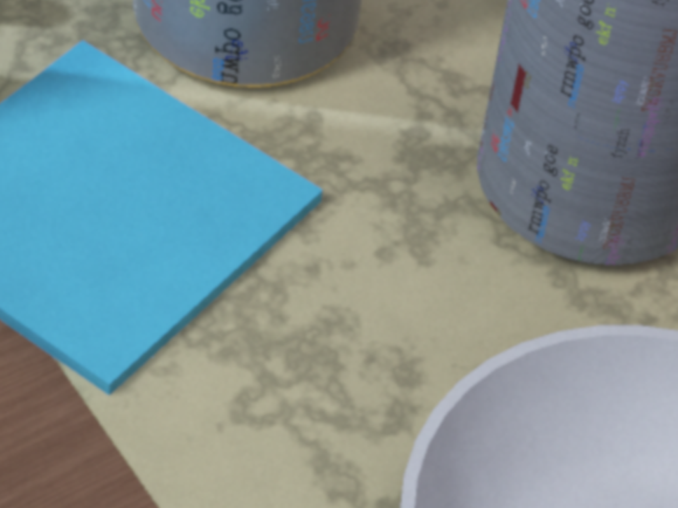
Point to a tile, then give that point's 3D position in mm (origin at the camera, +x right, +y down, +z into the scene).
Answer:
[93, 213], at (-65, -11, 539)

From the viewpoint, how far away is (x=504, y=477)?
0.488 meters

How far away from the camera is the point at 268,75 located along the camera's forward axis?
0.573 metres

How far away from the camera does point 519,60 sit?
20.08 inches

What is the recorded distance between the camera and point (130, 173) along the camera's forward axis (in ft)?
1.801

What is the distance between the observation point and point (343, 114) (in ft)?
1.893
